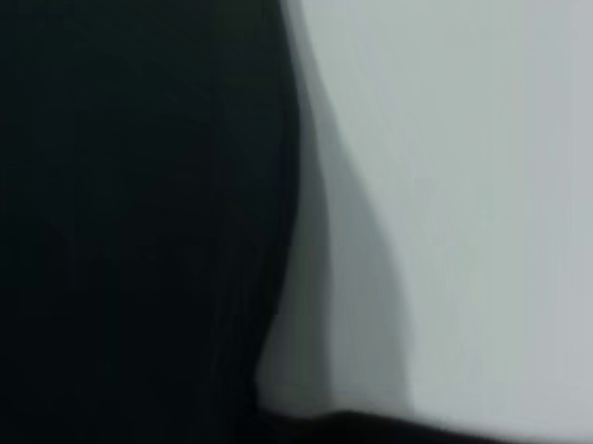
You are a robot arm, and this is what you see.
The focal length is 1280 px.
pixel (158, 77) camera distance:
0.31 meters
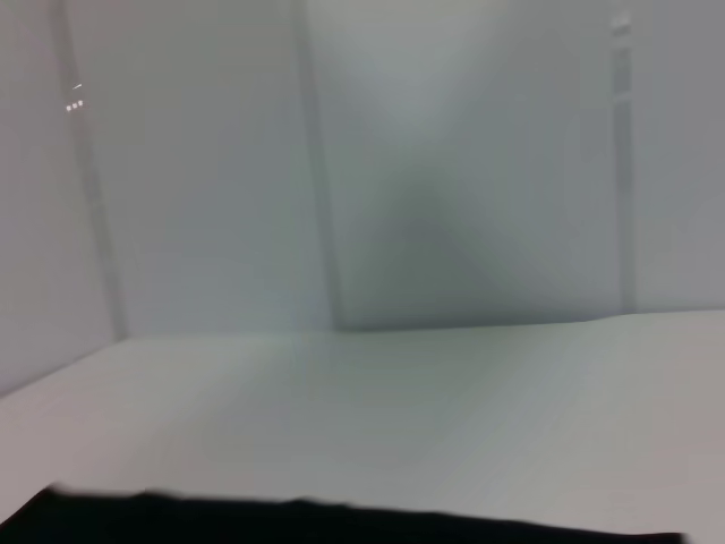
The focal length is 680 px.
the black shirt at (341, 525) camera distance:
0.49 meters
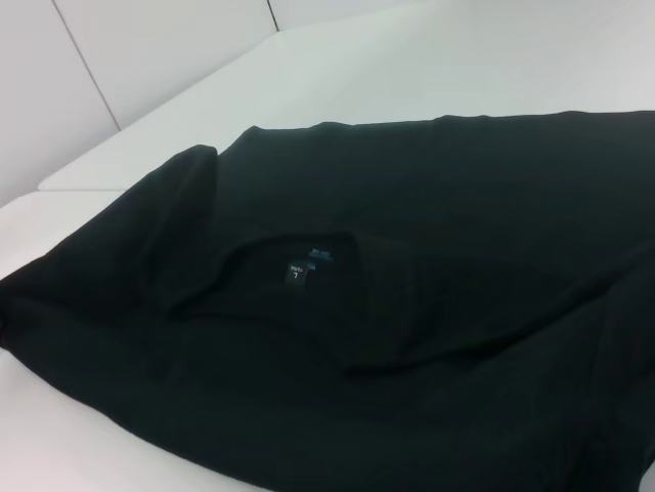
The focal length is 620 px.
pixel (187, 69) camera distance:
1.06 meters
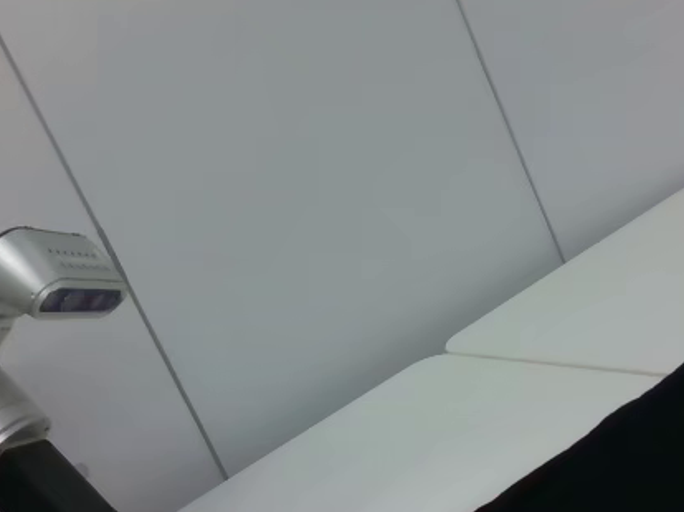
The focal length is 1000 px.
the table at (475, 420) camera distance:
0.70 meters
